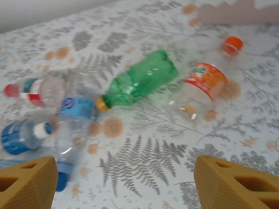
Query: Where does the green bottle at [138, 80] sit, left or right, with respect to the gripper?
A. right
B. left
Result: A
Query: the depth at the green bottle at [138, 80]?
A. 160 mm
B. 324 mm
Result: B
